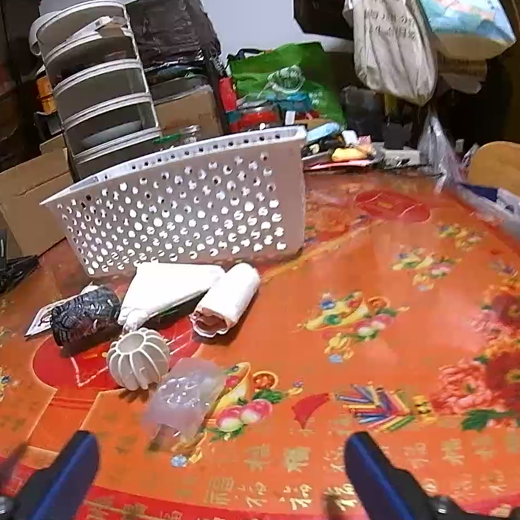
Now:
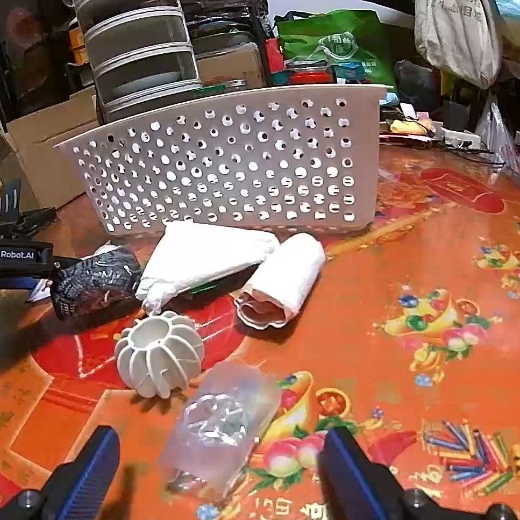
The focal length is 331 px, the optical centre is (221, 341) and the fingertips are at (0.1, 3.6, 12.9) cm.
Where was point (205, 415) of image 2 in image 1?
[171, 392]
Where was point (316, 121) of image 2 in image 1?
[246, 173]
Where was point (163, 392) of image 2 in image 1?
[143, 384]
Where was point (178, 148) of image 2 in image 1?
[142, 203]
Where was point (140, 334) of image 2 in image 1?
[123, 345]
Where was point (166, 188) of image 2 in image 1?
[135, 236]
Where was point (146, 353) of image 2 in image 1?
[129, 356]
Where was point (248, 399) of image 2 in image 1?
[201, 379]
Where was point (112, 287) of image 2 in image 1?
[99, 317]
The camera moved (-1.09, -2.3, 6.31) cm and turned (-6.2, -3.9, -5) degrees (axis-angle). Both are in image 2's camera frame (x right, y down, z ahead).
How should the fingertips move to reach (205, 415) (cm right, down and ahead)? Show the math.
Same point in image 1: (171, 392)
Lens distortion: small
Without the rotation = (171, 392) rotated by (6.2, 3.9, 5) degrees = (192, 352)
Disparity in y = 352 - 415 = -63 px
Pixels from centre = 352 - 341 = 11 px
Depth = (focal length * move down - pixels from centre * move ahead) / disparity = (331 * (-2.3) - 11 * 6.31) / (-63) = (-761.3 - 69.41) / (-63) = -830.71 / (-63) = 13.2 cm
Right of the camera = (x - centre x) * depth / focal length = (205 - 221) * 13.2 / 331 = -0.6 cm
Down from the camera = (y - centre y) * depth / focal length = (415 - 341) * 13.2 / 331 = 3.0 cm
Offset = (right, down, depth) - fingertips = (-0.6, 3.0, 13.2) - (0.1, 3.6, 12.9) = (-0.7, -0.6, 0.3) cm
Between the fingers? yes
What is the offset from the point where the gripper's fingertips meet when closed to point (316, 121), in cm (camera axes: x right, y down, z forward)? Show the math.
Same point in image 1: (246, 173)
Lens distortion: too large to triangulate
Depth ~ 18.0 cm
Right of the camera ~ 6.4 cm
Down from the camera ~ -14.9 cm
Offset = (right, down, depth) - fingertips = (6.4, -14.9, 18.0) - (0.1, 3.6, 12.9) = (6.3, -18.5, 5.1) cm
Between the fingers? no
